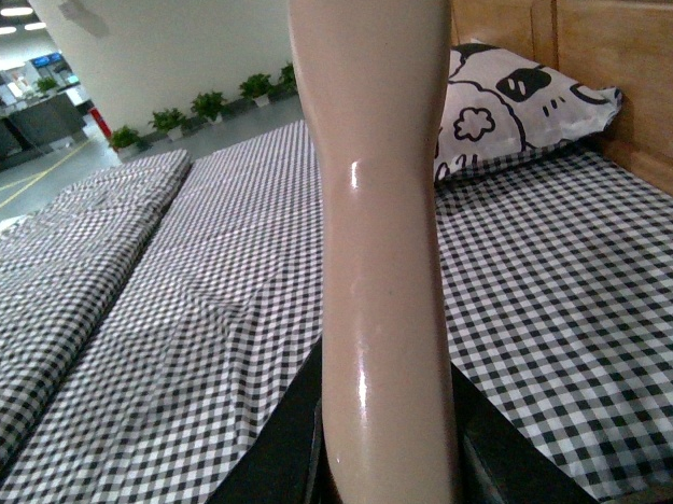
> Which sits closer to the camera, the surface at column 156, row 179 or the spot at column 386, row 207, in this frame? Tell me briefly.
The spot at column 386, row 207 is in front.
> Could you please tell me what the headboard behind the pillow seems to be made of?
It seems to be made of brown wood.
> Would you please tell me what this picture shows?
The picture shows a bed with black-and-white checked bedding and a cartoon-patterned pillow, with a smooth, shiny beige object in front of the camera.
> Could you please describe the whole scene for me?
A bed covered in black-and-white checked fabric fills most of the view, with a pillow with a black-and-white cartoon print resting near a wooden headboard. A glossy beige object stands upright in the foreground, with dark parts around its lower end. In the background there is a pale wall with a row of green potted plants along a grey floor, and a brightly lit indoor area at the upper left.
> Can you tell how far the surface at column 60, row 381 is from the camera in cm? Tell me briefly.
The depth is 73.8 centimeters.
